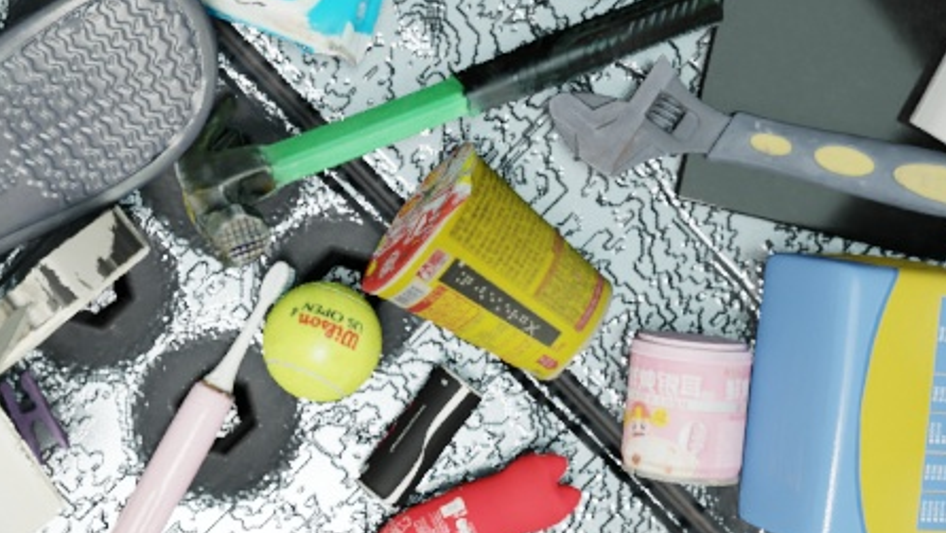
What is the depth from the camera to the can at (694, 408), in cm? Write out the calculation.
Edge pixels: (685, 334), (686, 485)
Actual span across the line of sight ~ 8.4 cm
Span in pixels = sqrt((686 - 685)**2 + (485 - 334)**2) = 151 px
Focal length ~ 1950 px
Depth = focal length * actual span / span in pixels = 1950 * 8.4 / 151 = 108.5 cm
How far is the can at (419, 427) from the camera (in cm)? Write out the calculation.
Edge pixels: (460, 380), (373, 496)
Actual span across the line of sight ~ 8.1 cm
Span in pixels = sqrt((460 - 373)**2 + (496 - 380)**2) = 145 px
Depth = focal length * actual span / span in pixels = 1950 * 8.1 / 145 = 108.9 cm
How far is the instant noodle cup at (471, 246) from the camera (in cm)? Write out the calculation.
Edge pixels: (403, 206), (585, 343)
Actual span across the line of sight ~ 12.5 cm
Span in pixels = sqrt((585 - 403)**2 + (343 - 206)**2) = 228 px
Depth = focal length * actual span / span in pixels = 1950 * 12.5 / 228 = 106.9 cm
